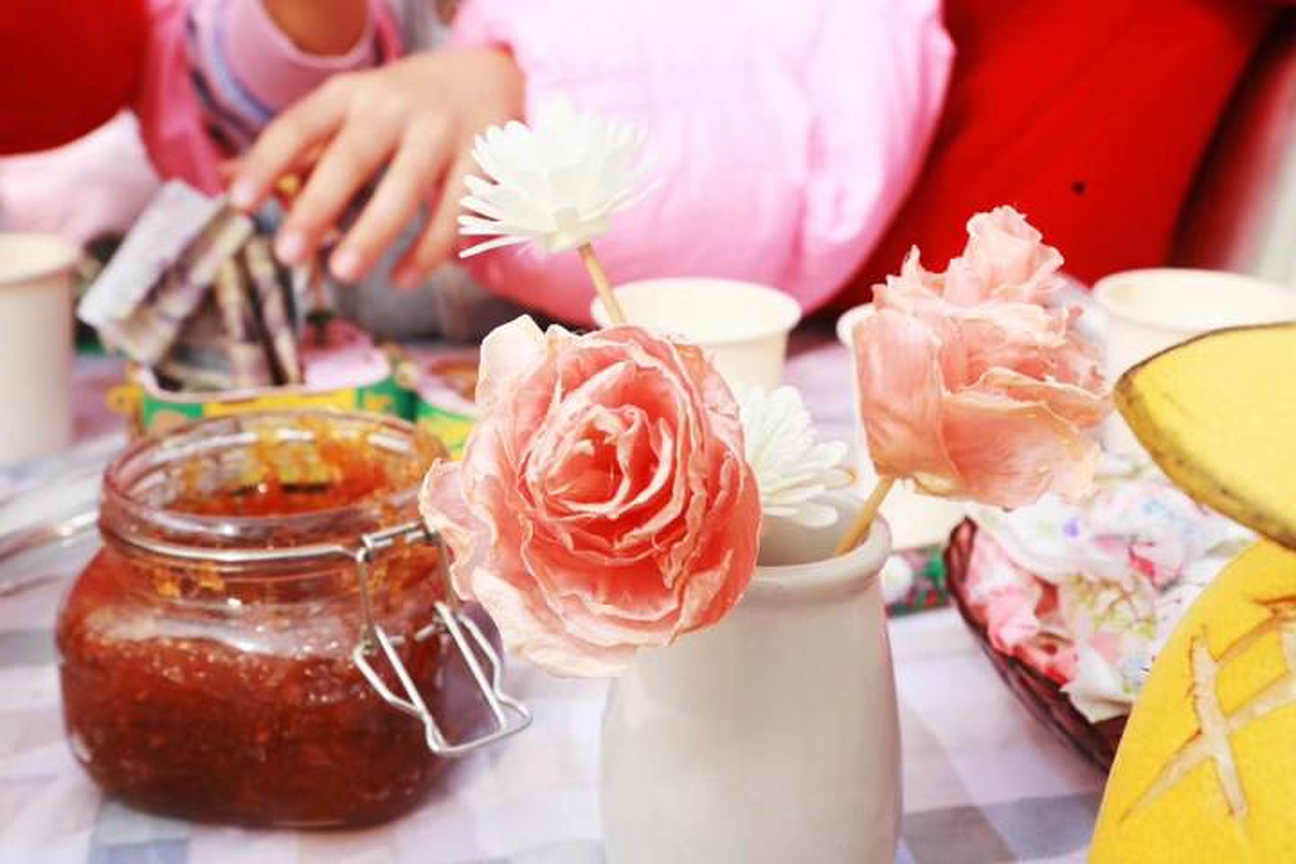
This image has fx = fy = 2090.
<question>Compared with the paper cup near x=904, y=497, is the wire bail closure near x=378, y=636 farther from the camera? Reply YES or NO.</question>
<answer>NO</answer>
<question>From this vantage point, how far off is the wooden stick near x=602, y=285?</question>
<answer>About 47.9 cm</answer>
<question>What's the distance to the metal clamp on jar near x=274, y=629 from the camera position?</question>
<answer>About 56.4 cm</answer>
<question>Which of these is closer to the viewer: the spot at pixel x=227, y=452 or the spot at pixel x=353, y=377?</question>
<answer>The spot at pixel x=227, y=452</answer>
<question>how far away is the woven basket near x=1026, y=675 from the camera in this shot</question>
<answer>About 58.8 cm</answer>
